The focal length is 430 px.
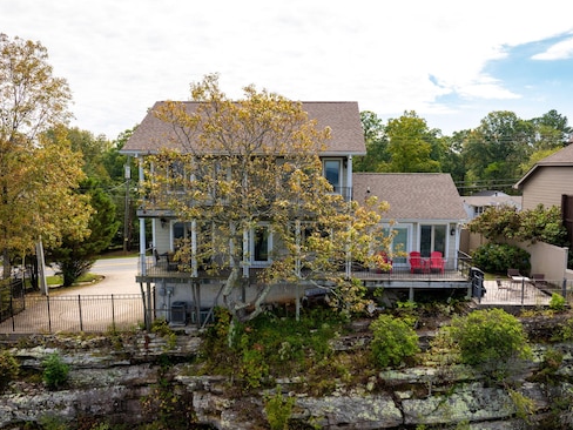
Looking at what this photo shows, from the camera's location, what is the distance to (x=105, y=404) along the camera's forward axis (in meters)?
14.3

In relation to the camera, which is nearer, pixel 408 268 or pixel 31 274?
pixel 408 268

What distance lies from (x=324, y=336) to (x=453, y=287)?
17.8ft

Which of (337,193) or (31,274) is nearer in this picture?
(337,193)

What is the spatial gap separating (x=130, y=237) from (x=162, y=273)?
25446 millimetres

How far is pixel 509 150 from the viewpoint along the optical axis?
51.2 metres

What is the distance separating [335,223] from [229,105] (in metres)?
5.19

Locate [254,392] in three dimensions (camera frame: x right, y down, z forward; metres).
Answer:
(-0.99, 5.46, 13.09)

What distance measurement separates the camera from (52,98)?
17.7 meters

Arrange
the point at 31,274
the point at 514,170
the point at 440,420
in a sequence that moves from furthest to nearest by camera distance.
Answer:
the point at 514,170
the point at 31,274
the point at 440,420

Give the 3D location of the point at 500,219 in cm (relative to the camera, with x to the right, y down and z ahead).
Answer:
(1053, 21, 2098)

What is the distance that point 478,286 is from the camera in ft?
51.8

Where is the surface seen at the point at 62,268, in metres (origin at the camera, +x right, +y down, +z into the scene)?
(-12.32, 2.96, 24.09)

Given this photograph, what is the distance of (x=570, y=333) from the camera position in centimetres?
1373

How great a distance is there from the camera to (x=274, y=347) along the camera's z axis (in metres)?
14.4

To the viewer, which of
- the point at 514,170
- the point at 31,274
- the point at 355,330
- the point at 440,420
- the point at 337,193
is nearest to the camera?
the point at 440,420

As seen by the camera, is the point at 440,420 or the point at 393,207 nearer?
the point at 440,420

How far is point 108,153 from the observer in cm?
5132

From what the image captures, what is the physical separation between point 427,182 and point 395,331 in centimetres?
837

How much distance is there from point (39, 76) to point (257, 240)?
10553mm

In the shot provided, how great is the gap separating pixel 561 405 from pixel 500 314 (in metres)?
3.23

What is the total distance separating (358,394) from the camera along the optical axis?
12.8 metres

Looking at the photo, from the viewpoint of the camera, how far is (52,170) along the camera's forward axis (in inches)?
685
